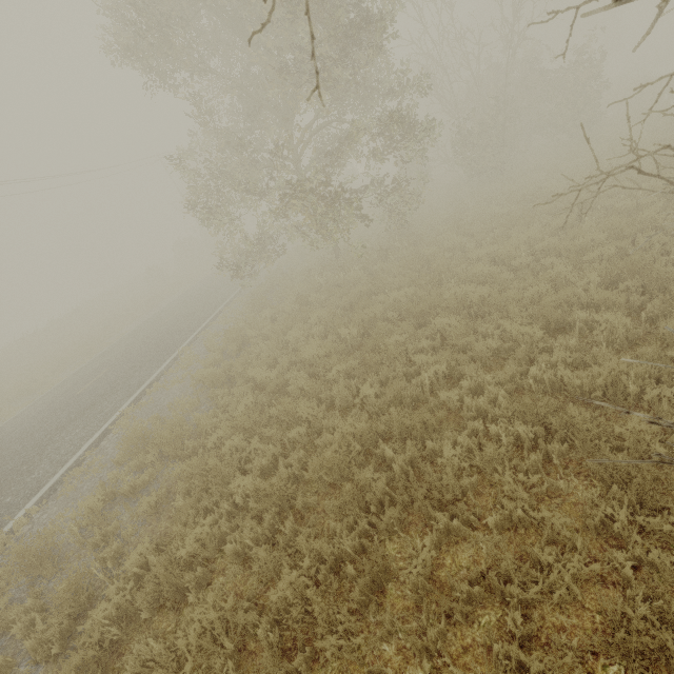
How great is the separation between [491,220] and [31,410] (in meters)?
19.1

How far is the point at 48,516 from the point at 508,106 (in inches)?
945

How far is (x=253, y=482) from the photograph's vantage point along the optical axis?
5.36m

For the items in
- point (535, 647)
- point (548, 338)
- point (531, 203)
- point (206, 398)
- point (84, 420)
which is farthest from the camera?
point (531, 203)

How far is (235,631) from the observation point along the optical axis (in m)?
3.94

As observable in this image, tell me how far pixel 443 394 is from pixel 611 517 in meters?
2.59

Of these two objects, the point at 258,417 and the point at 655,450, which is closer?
the point at 655,450

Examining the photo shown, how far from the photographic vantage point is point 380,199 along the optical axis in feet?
43.1

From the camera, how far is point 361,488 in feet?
15.1

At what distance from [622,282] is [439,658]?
7553 millimetres

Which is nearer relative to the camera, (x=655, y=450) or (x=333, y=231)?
(x=655, y=450)

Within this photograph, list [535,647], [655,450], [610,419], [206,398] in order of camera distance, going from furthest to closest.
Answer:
[206,398] > [610,419] > [655,450] > [535,647]

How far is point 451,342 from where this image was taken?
6766 millimetres

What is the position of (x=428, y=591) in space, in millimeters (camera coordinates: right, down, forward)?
(966, 2696, 3572)

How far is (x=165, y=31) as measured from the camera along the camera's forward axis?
10414mm

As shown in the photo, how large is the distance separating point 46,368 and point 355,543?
2265 cm

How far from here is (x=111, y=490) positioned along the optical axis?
21.7 feet

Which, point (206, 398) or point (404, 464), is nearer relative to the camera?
point (404, 464)
